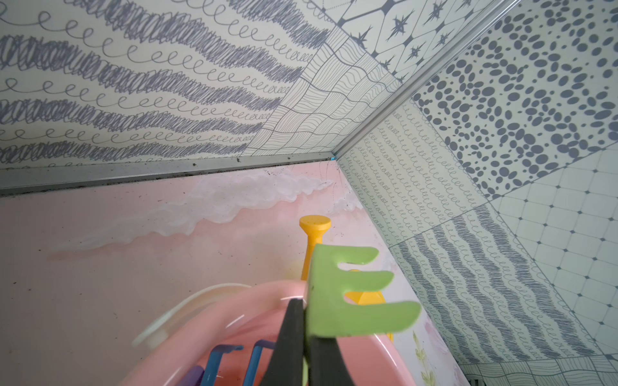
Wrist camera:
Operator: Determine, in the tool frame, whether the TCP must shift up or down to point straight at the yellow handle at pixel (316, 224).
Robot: Down.
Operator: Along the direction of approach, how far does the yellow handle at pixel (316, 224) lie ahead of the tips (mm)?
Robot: About 162mm.
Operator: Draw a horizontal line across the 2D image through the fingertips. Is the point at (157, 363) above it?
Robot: No.
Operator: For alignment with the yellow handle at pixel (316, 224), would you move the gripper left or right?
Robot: Right.
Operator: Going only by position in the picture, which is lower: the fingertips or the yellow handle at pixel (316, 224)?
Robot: The fingertips.
